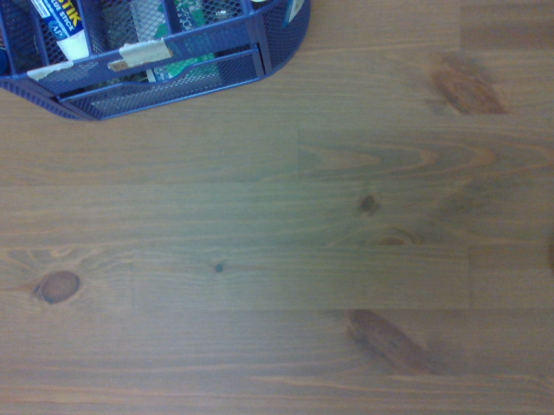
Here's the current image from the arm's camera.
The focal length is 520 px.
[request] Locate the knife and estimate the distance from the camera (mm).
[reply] I don't see the knife anywhere in the frame.
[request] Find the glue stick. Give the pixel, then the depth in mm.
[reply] (63, 27), 314 mm
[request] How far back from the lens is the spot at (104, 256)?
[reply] about 377 mm
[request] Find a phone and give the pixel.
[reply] I can't see the phone here.
